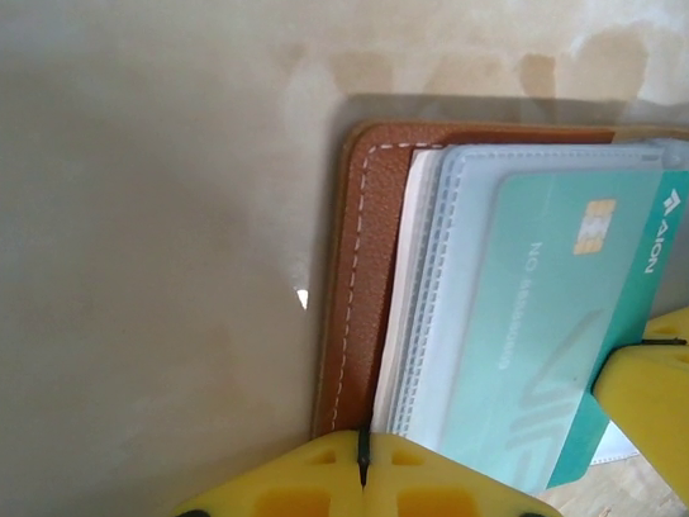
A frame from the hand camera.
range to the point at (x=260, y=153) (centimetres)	6
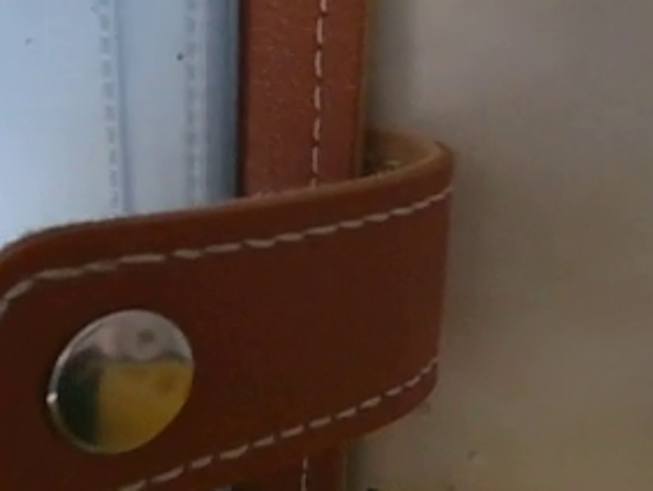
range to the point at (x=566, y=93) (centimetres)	8
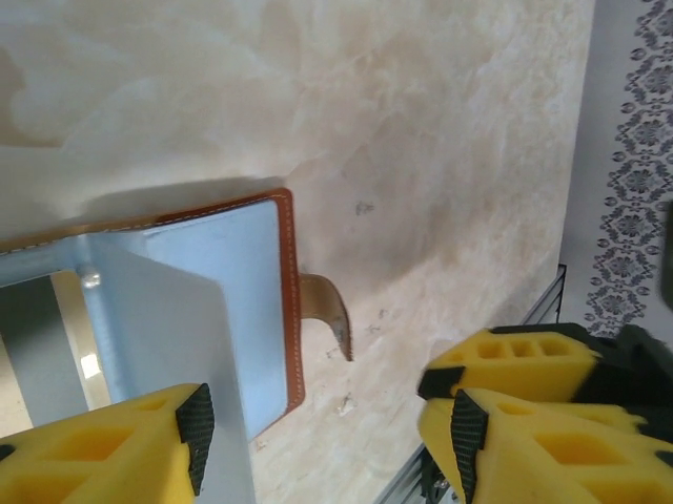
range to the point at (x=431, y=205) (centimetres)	27
